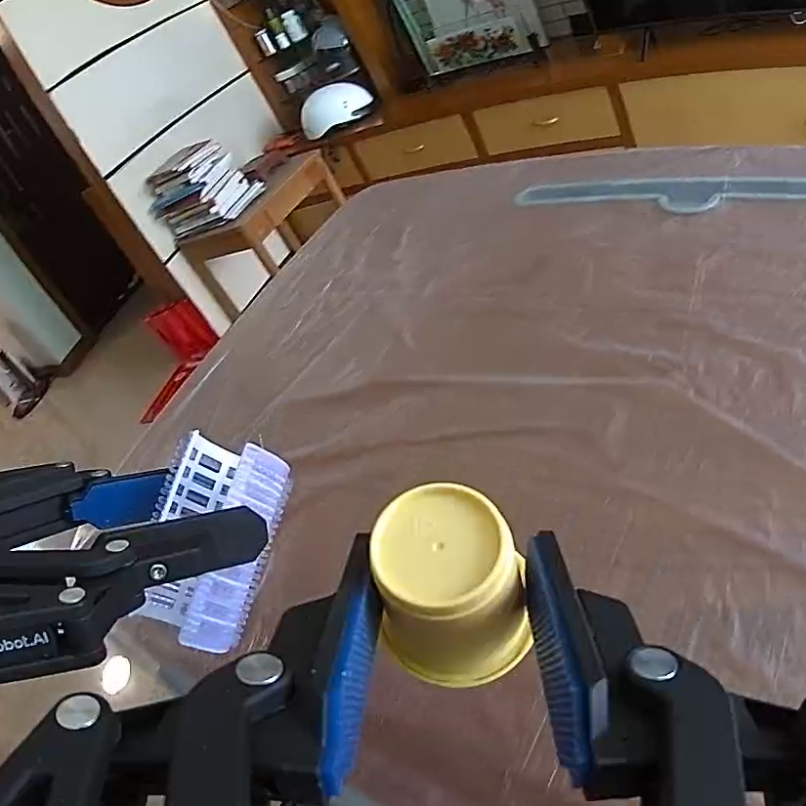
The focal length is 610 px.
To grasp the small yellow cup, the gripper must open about 2.6 cm.
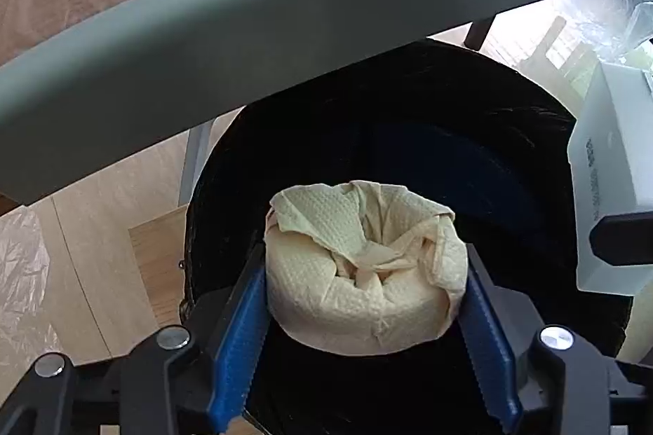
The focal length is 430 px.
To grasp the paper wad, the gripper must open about 4.8 cm.
